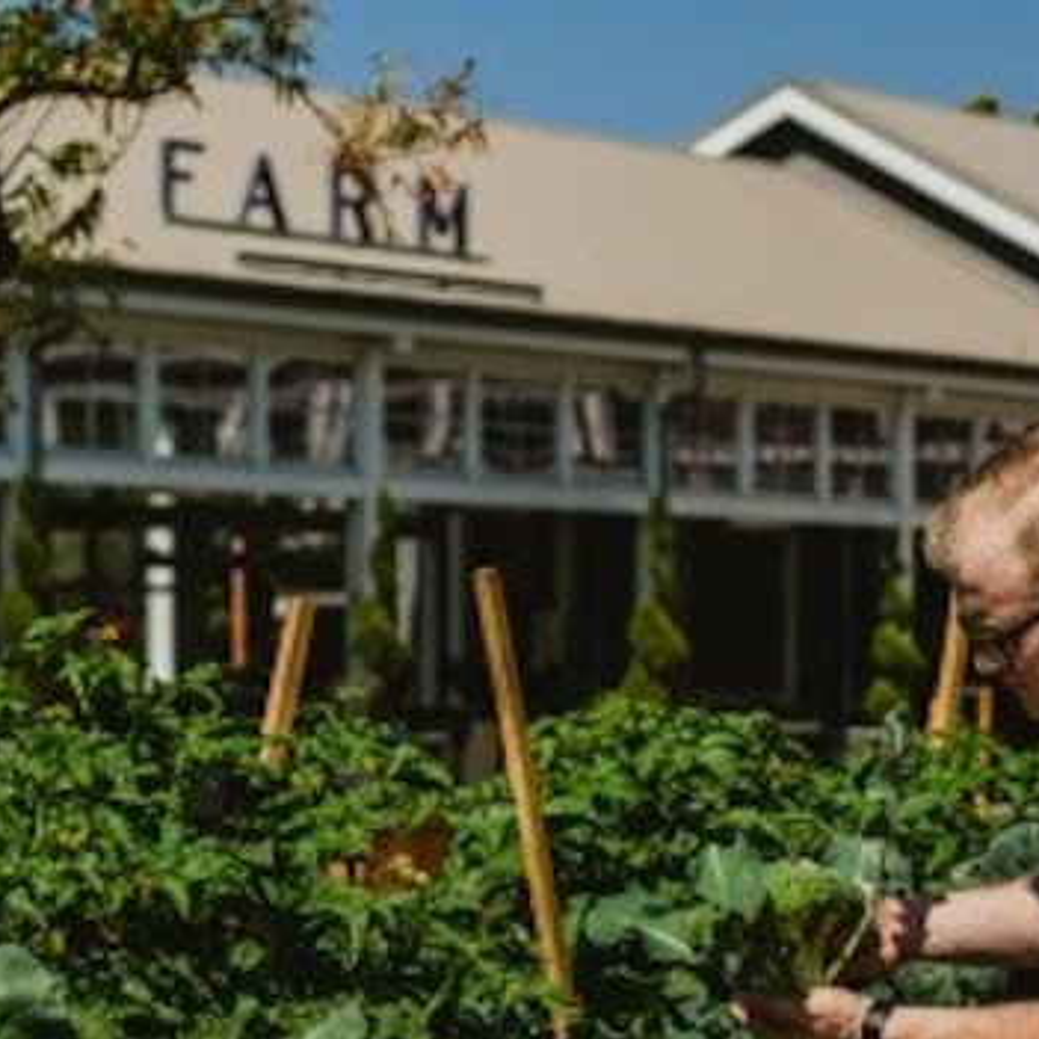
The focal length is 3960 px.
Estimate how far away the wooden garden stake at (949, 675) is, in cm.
911.7
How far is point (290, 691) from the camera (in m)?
7.393
